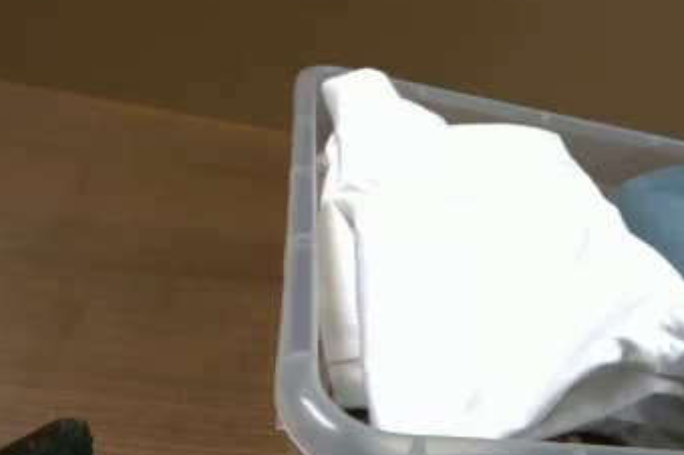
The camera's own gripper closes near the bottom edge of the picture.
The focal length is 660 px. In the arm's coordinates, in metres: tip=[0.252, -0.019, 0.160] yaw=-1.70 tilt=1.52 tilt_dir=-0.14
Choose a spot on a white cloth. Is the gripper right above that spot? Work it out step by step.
White cloth: at (471, 292)
Going straight down, the gripper lands: below the picture
Error right in the picture ≈ 0.035 m
Error up in the picture ≈ 0.126 m
Picture right, in the arm's axes = (cos(yaw), sin(yaw)) = (cos(-1.70), sin(-1.70)) = (-0.129, -0.992)
Picture up, in the arm's axes = (-sin(yaw), cos(yaw)) = (0.992, -0.129)
Move = error right × picture right + error up × picture up = 0.035 × (-0.129, -0.992) + 0.126 × (0.992, -0.129) = (0.120, -0.051) m
Goal = tip + move = (0.252, -0.019) + (0.120, -0.051) = (0.372, -0.070) m
Distance to move = √(0.120² + (-0.051)²) = 0.130 m
Lined up (within 0.02 m)? 0.130 ≥ 0.02, so no
